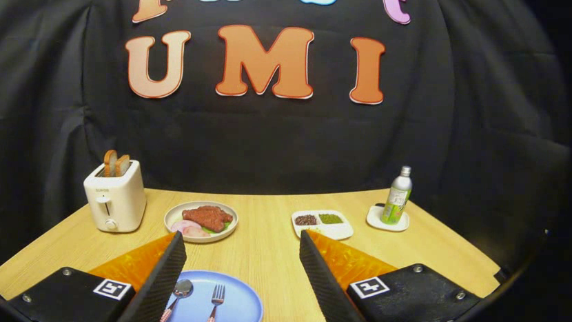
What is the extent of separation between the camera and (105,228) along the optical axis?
41.2 cm

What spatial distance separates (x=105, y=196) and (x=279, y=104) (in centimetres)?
65.9

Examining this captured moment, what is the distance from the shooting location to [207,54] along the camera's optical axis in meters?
0.707

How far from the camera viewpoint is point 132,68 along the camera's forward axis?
27.11 inches

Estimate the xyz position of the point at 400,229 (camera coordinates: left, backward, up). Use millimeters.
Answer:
(-333, -557, -223)

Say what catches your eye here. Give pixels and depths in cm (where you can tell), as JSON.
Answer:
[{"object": "blue plate", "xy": [238, 316]}, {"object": "table", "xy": [273, 262], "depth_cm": 45.2}]

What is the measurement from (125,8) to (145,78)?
0.439m

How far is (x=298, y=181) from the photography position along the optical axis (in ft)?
2.976

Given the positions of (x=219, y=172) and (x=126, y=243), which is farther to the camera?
(x=219, y=172)

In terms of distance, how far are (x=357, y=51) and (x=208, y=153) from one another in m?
0.748

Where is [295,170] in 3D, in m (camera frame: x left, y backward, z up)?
(-0.038, -0.891, -0.044)

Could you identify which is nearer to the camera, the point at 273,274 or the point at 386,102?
the point at 273,274

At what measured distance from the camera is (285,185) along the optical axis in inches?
35.72

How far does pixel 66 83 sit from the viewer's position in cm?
59.9

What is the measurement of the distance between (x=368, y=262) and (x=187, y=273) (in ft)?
1.210

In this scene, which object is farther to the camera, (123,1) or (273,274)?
(123,1)

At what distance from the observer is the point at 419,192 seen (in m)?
0.995

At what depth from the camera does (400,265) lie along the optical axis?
0.414 m
